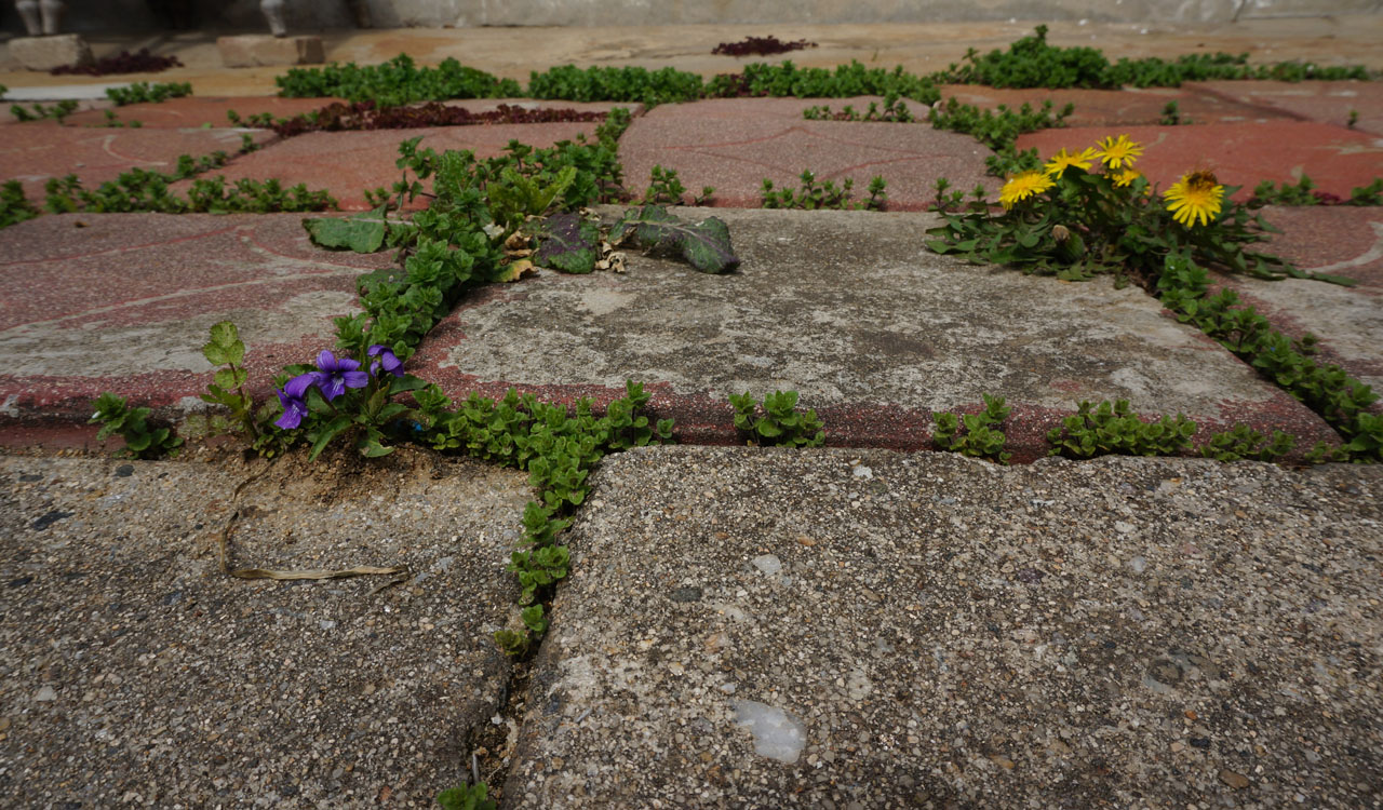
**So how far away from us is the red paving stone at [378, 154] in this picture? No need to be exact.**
21 inches

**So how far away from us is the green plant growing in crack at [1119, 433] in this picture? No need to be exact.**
10 inches

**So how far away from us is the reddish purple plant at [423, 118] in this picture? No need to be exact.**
23 inches

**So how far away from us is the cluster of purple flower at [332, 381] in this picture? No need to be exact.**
10 inches

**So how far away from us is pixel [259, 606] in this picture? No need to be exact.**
9 inches

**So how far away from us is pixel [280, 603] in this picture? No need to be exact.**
9 inches

